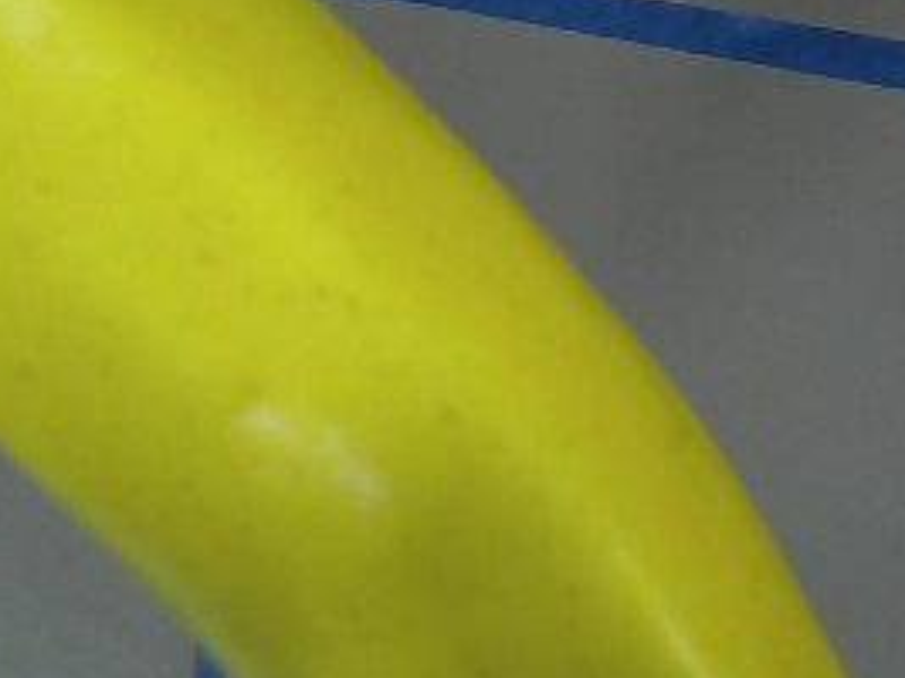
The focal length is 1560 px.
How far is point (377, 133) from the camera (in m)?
0.103
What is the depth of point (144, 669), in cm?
44.0
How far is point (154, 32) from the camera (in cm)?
9.7
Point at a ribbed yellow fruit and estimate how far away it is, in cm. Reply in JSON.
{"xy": [32, 110], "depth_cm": 9.4}
